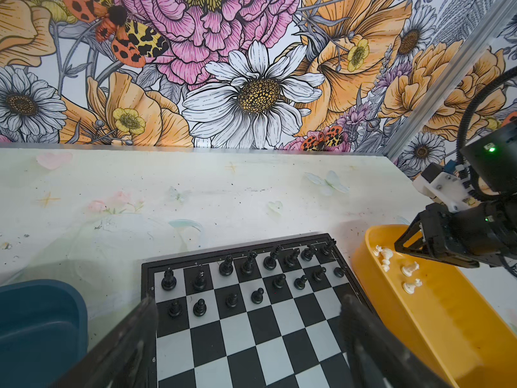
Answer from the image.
<question>In the camera image, with column numbers increasing leftward, does the white pawn at (409, 286) have a smaller or larger column number than the gripper?</question>
<answer>smaller</answer>
<question>If the white pawn at (409, 286) is the target, is a rightward correction in the camera view the wrong move?</question>
<answer>no</answer>
